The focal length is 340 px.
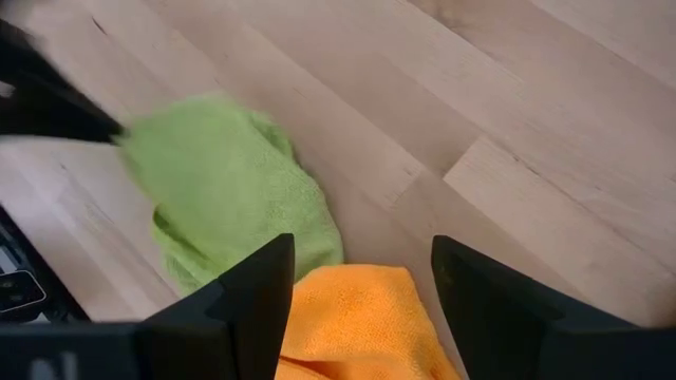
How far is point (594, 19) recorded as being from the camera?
0.805ft

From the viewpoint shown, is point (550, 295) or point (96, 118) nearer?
point (550, 295)

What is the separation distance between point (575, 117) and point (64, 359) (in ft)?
0.973

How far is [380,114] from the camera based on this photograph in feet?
0.927

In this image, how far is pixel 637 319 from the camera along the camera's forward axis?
0.751ft

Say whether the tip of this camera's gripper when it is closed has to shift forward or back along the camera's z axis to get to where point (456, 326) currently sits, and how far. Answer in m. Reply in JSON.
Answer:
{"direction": "back", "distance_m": 0.020}

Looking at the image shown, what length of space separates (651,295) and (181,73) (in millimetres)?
423

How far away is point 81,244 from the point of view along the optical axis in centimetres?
35.8

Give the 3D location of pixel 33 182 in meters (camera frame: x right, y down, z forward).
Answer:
(-0.344, -0.009, 0.381)

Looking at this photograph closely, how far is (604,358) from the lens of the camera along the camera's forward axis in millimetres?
47

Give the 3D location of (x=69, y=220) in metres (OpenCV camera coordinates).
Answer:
(-0.291, 0.032, 0.365)

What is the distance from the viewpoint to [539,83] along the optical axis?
0.253 meters

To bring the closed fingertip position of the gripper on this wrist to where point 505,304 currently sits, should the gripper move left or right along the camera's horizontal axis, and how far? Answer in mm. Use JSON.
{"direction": "right", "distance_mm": 23}

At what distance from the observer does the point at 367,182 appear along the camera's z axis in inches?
11.13

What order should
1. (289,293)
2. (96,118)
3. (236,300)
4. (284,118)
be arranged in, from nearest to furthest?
(236,300) → (289,293) → (96,118) → (284,118)

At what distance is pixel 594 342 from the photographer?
0.049 metres

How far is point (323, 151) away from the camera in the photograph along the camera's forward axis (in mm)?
294

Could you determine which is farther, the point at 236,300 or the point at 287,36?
the point at 287,36

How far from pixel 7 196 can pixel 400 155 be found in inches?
17.60

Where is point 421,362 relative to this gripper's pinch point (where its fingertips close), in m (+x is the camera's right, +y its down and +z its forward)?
(0.044, 0.096, 0.118)

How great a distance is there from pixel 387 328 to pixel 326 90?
0.640 feet

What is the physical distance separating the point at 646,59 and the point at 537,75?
0.225 feet

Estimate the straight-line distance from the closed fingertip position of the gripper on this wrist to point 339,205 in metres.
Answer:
0.179

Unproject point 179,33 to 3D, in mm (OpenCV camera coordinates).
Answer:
(-160, -156, 339)

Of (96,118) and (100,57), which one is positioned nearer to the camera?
(96,118)

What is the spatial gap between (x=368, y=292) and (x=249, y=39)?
24.8cm

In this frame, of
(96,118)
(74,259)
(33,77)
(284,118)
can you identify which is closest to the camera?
(33,77)
